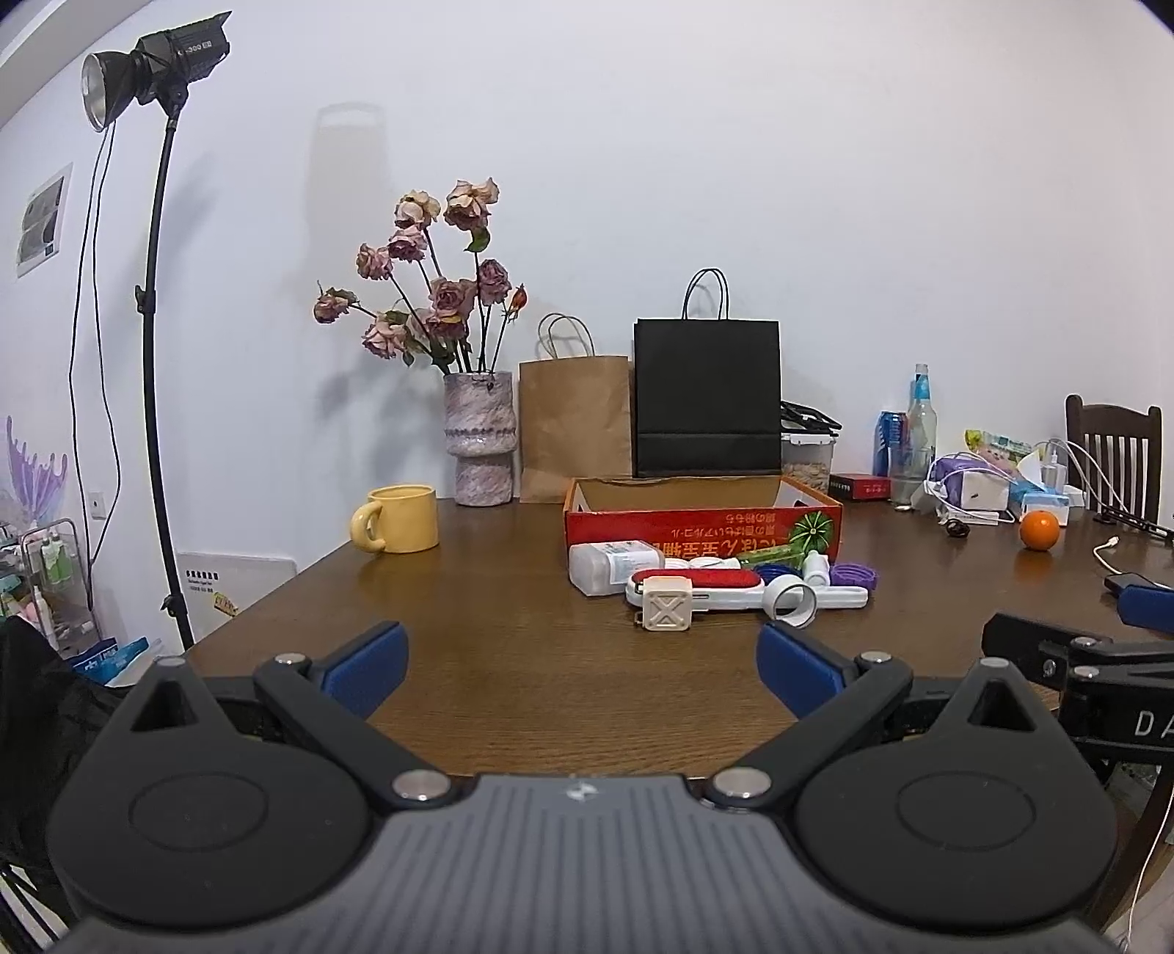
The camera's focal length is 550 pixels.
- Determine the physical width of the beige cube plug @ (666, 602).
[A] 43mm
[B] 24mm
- A
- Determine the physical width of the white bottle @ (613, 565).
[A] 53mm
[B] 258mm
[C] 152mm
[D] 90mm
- A
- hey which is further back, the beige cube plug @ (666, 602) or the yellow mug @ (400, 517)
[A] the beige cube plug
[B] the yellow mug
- B
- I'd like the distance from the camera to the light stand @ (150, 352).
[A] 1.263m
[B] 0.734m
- B
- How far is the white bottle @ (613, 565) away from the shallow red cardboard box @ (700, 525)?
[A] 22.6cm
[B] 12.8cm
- B
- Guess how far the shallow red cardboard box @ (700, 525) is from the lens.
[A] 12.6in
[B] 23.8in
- B
